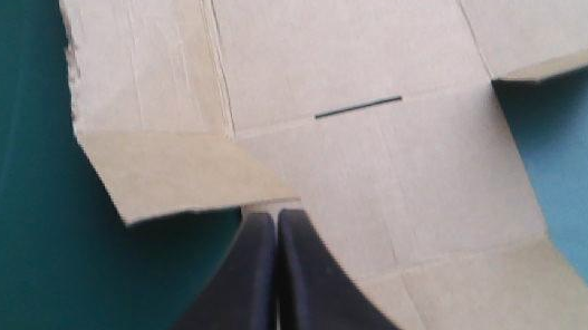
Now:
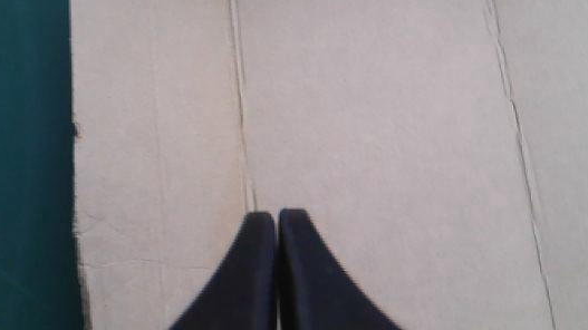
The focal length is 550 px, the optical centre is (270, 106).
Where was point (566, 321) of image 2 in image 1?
[488, 34]
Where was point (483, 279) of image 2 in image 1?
[410, 14]
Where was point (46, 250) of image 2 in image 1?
[44, 39]
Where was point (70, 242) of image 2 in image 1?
[64, 33]
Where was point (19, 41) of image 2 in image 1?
out of view
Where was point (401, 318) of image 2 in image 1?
[343, 51]
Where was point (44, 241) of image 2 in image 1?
[42, 34]
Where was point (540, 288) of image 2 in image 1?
[461, 13]
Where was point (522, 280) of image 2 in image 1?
[444, 10]
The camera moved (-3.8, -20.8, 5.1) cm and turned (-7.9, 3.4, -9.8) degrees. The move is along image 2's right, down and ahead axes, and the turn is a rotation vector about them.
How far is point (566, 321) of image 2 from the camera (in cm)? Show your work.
In image 1: (488, 34)
Lens distortion: small
Without the rotation = (488, 34) rotated by (7.9, -3.4, 9.8) degrees = (471, -6)
Parallax in y = -6 - 321 = -327 px
Pixels from centre = -6 - 106 = -112 px
Depth = (focal length * move down - pixels from centre * move ahead) / parallax = (550 * (-20.8) - (-112) * 5.1) / (-327) = (-11440 - (-571.2)) / (-327) = -10868.8 / (-327) = 33.2 cm
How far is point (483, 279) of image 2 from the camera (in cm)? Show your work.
In image 1: (410, 14)
Lens distortion: small
Without the rotation = (410, 14) rotated by (7.9, -3.4, 9.8) degrees = (400, -41)
Parallax in y = -41 - 279 = -320 px
Pixels from centre = -41 - 106 = -147 px
Depth = (focal length * move down - pixels from centre * move ahead) / parallax = (550 * (-20.8) - (-147) * 5.1) / (-320) = (-11440 - (-749.7)) / (-320) = -10690.3 / (-320) = 33.4 cm
